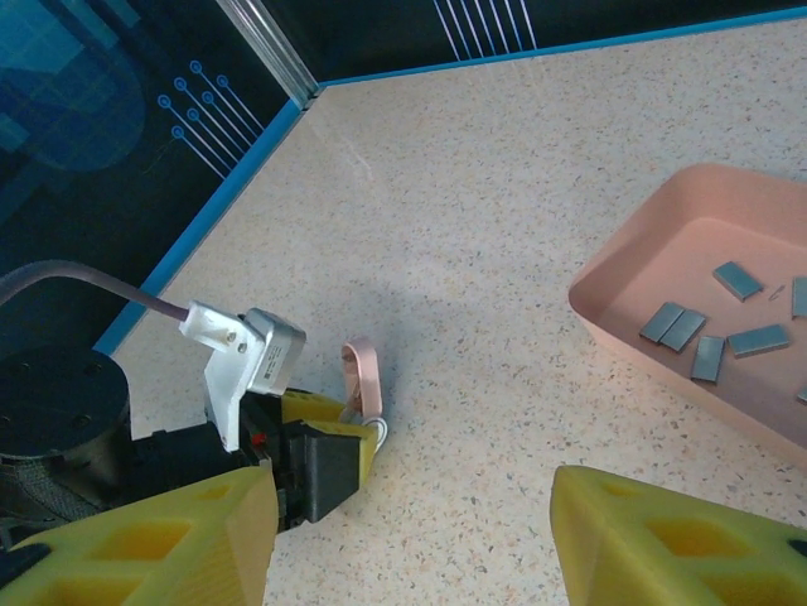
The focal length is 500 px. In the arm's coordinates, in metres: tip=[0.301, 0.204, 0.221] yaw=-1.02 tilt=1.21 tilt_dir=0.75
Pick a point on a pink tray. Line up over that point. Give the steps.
Pink tray: at (713, 215)
Where the gripper would land: below the picture
Error right in the picture ≈ 0.126 m
Error up in the picture ≈ 0.223 m
Picture right, in the arm's axes = (cos(yaw), sin(yaw)) = (cos(-1.02), sin(-1.02)) = (0.523, -0.852)
Picture up, in the arm's axes = (-sin(yaw), cos(yaw)) = (0.852, 0.523)
Move = error right × picture right + error up × picture up = 0.126 × (0.523, -0.852) + 0.223 × (0.852, 0.523) = (0.256, 0.009) m
Goal = tip + move = (0.301, 0.204) + (0.256, 0.009) = (0.557, 0.213) m
Length of the move = √(0.256² + 0.009²) = 0.256 m
Already lined up (within 0.02 m)? 0.256 ≥ 0.02, so no
